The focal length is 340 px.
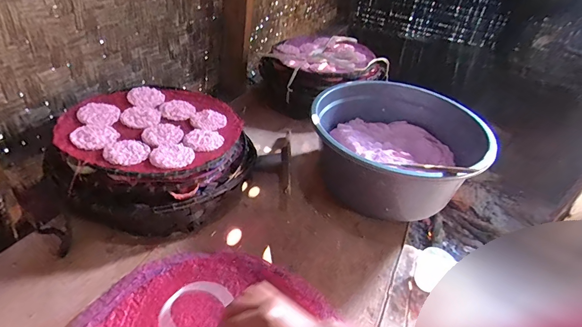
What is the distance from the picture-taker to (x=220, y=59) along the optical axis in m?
1.297

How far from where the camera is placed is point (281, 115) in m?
1.090

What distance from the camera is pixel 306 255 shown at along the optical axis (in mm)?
682

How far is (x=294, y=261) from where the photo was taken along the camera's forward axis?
66.7 cm

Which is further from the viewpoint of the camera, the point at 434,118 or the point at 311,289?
the point at 434,118

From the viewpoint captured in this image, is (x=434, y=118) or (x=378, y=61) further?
(x=378, y=61)

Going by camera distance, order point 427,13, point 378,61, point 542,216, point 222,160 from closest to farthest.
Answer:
point 222,160 < point 378,61 < point 427,13 < point 542,216

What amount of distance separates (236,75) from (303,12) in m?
0.681

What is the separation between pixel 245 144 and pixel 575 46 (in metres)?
2.070

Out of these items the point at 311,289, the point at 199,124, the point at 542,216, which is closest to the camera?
the point at 311,289

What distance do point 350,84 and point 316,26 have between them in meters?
1.260

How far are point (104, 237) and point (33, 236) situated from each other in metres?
0.122

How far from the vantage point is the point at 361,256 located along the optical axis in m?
0.691

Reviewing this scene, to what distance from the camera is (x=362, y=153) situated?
0.865m

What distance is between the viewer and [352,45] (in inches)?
48.62

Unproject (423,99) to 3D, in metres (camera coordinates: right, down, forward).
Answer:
(0.365, -0.177, 0.941)

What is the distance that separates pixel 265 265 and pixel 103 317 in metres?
0.265

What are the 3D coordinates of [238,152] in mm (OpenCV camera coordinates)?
(-123, -25, 803)

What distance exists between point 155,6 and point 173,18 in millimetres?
86

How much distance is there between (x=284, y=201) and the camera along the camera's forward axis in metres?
0.798

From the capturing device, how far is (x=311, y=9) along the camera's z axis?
1.887 metres

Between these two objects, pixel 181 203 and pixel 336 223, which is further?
pixel 336 223

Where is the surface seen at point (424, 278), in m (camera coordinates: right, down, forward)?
(0.580, 0.502, 1.490)
